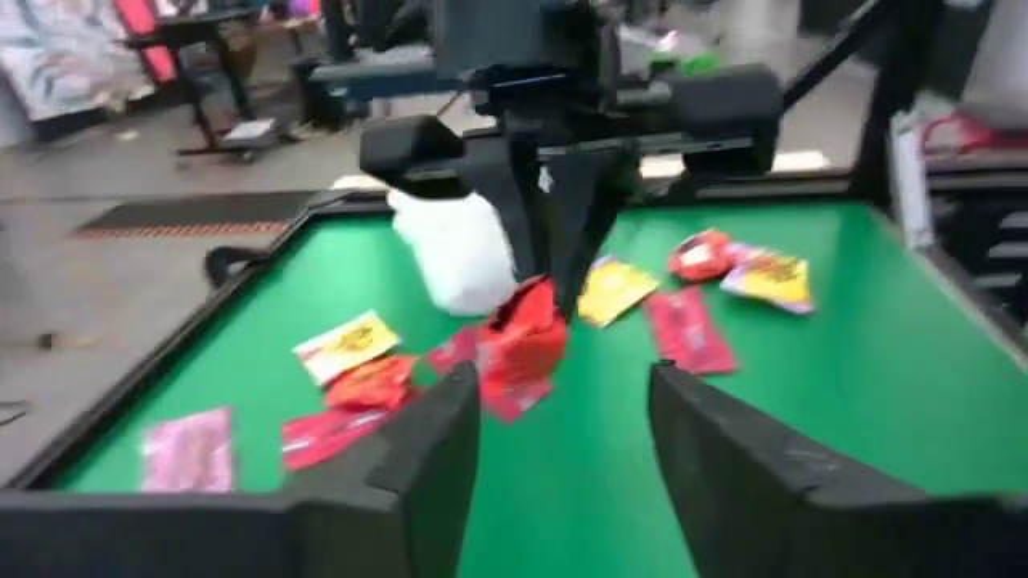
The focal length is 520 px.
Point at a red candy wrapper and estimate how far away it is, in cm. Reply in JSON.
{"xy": [691, 342], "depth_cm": 43.7}
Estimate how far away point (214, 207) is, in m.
3.20
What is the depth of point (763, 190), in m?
0.65
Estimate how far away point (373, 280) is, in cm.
58.7
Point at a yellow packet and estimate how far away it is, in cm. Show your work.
Pixel: (344, 347)
Edges: (306, 368), (385, 325)
Apparent span = √((385 − 306)² + (368 − 325)²) = 90 px
Actual span ≈ 7.8 cm
Distance from the camera = focal length × actual span ÷ apparent span = 520 × 7.8 ÷ 90 = 45.1 cm
